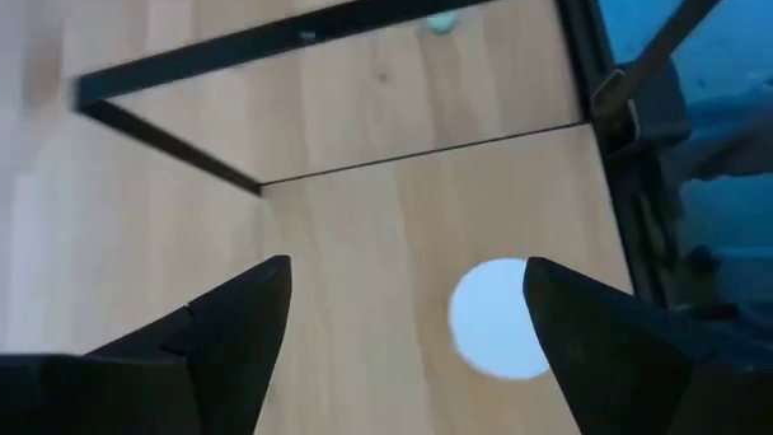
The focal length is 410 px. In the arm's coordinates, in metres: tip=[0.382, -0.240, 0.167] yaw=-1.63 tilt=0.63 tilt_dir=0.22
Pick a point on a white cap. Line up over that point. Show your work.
White cap: at (500, 317)
Going straight down, the gripper lands at: (434, 300)
Error right in the picture ≈ 0.028 m
Error up in the picture ≈ -0.009 m
Picture right, in the arm's axes = (cos(yaw), sin(yaw)) = (cos(-1.63), sin(-1.63)) = (-0.059, -0.998)
Picture up, in the arm's axes = (-sin(yaw), cos(yaw)) = (0.998, -0.059)
Move = error right × picture right + error up × picture up = 0.028 × (-0.059, -0.998) + (-0.009) × (0.998, -0.059) = (-0.011, -0.027) m
Target = tip + move = (0.382, -0.240) + (-0.011, -0.027) = (0.371, -0.267) m
Distance to move = √((-0.011)² + (-0.027)²) = 0.029 m
Lined up before the move (within 0.02 m)? 0.029 ≥ 0.02, so no
